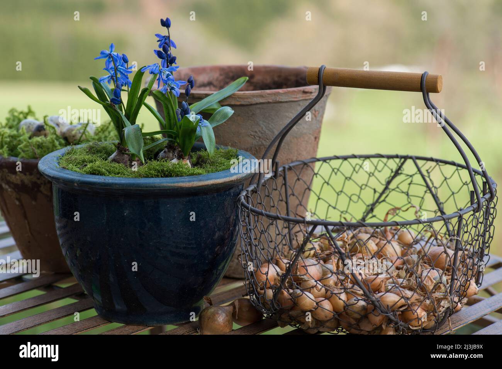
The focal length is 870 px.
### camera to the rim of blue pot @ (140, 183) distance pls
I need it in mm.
Close to 804 mm.

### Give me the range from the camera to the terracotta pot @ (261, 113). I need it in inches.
It's roughly 38.8 in from the lens.

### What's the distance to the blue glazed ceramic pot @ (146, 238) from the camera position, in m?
Maybe 0.831 m.

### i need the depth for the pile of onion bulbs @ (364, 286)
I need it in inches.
Maybe 31.9 in.

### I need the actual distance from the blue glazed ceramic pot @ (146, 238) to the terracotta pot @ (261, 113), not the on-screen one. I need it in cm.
About 23.1 cm, straight-line.

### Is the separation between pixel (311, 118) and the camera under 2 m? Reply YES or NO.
YES.

